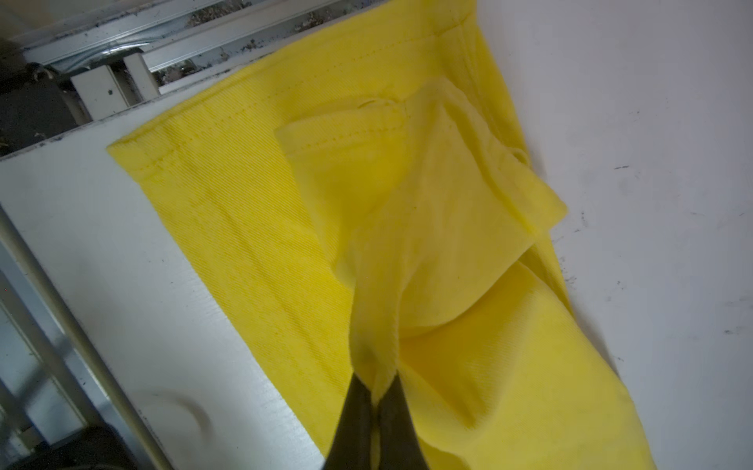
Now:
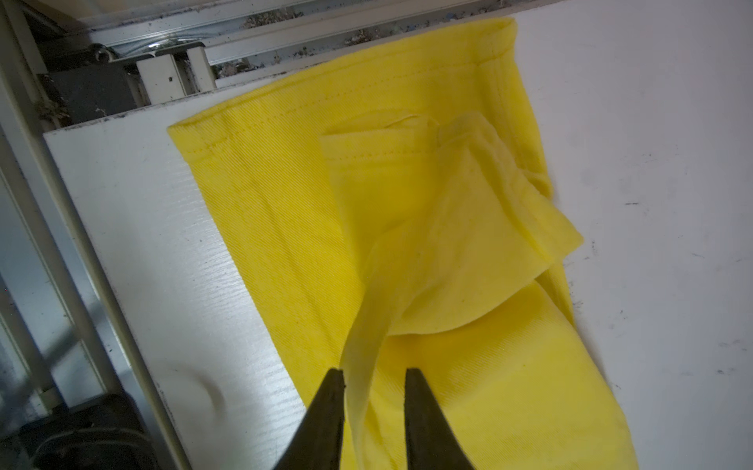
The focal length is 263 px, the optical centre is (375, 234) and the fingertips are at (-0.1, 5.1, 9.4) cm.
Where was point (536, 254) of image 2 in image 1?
[521, 226]
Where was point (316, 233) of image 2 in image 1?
[284, 239]
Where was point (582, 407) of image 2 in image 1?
[583, 385]
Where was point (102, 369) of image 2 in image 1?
[79, 403]
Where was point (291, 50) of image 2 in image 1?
[238, 45]
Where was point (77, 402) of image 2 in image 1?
[58, 438]
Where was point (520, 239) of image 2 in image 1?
[503, 209]
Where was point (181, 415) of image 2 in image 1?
[168, 439]
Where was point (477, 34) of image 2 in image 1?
[435, 1]
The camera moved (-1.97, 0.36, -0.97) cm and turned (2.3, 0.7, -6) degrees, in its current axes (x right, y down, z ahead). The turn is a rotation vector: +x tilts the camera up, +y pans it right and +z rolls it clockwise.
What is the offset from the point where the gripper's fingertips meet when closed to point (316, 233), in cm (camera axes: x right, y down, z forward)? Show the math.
Same point in image 1: (284, 239)
Lens distortion: small
Without the rotation = (284, 239) rotated by (-2.3, -0.7, 6) degrees = (280, 240)
Shift in x = 280 - 316 = -36 px
Pixels from centre = 280 - 375 = -95 px
Depth = (focal length * move right - pixels from centre * move ahead) / shift = (263 * (-1.97) - (-95) * (-0.97)) / (-36) = (-518.11 - 92.15) / (-36) = -610.26 / (-36) = 17.0 cm
Right of the camera = (x - centre x) * depth / focal length = (316 - 375) * 17.0 / 263 = -3.8 cm
Down from the camera = (y - centre y) * depth / focal length = (233 - 234) * 17.0 / 263 = -0.1 cm
Offset = (right, down, depth) - fingertips = (-3.8, -0.1, 17.0) - (-0.1, 5.1, 9.4) = (-3.7, -5.2, 7.6) cm
Between the fingers? no
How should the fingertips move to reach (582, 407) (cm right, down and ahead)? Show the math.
Same point in image 1: (583, 385)
Lens distortion: small
Without the rotation = (583, 385) rotated by (-2.3, -0.7, 6) degrees = (565, 419)
Shift in x = 565 - 582 = -17 px
Pixels from centre = 565 - 375 = 190 px
Depth = (focal length * move right - pixels from centre * move ahead) / shift = (263 * (-1.97) - 190 * (-0.97)) / (-17) = (-518.11 - (-184.3)) / (-17) = -333.81 / (-17) = 19.6 cm
Right of the camera ≈ 15.5 cm
Down from the camera ≈ 12.1 cm
Offset = (right, down, depth) - fingertips = (15.5, 12.1, 19.6) - (-0.1, 5.1, 9.4) = (15.6, 7.0, 10.2) cm
Between the fingers? no
